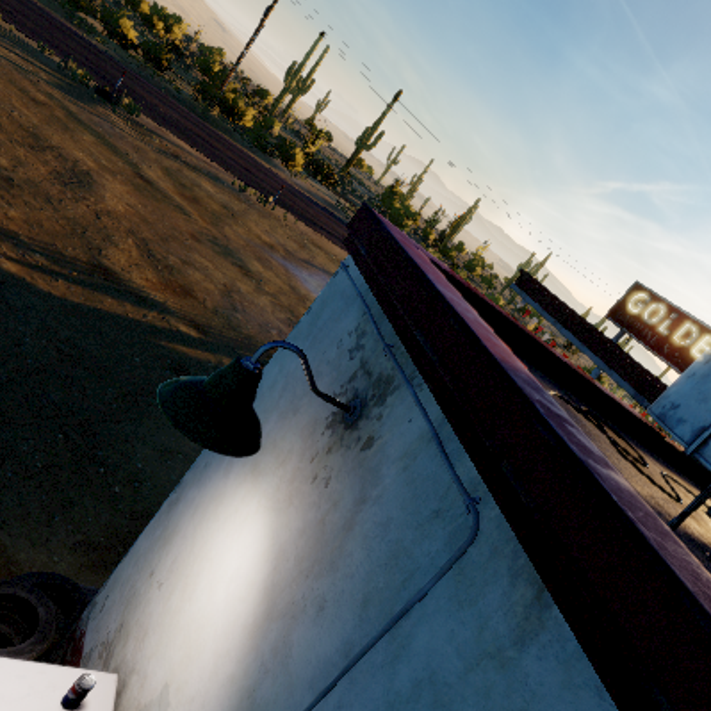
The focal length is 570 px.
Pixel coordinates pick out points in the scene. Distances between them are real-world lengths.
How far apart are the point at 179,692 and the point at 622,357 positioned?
14733mm

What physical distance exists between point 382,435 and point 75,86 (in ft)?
73.5

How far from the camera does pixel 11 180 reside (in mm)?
12001

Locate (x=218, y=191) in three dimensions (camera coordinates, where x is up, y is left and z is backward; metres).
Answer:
(5.79, 4.73, -21.42)

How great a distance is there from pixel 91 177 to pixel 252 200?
922 centimetres

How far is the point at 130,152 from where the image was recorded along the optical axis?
18699 millimetres

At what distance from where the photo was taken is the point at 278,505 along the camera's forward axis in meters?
2.68

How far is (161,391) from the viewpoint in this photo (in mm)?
2298

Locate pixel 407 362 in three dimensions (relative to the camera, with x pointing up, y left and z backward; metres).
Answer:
(-0.03, -0.23, -2.36)

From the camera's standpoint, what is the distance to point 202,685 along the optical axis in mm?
2480

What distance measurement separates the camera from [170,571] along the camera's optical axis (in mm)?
3383

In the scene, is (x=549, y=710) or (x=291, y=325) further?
(x=291, y=325)

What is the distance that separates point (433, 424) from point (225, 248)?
51.3ft

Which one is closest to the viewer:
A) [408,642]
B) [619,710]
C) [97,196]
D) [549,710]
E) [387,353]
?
[619,710]

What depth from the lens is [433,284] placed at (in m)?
2.35

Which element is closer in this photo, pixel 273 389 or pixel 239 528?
pixel 239 528

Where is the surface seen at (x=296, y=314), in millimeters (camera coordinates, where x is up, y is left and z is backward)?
(1095, 1513, -16009)

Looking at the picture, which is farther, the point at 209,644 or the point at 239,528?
the point at 239,528

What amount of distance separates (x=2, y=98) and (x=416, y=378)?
17.1 meters

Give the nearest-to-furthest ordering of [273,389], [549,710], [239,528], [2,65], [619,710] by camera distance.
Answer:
[619,710] < [549,710] < [239,528] < [273,389] < [2,65]

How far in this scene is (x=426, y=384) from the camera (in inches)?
81.6

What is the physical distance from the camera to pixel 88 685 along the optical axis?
2.92 meters

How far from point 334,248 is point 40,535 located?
21.7m
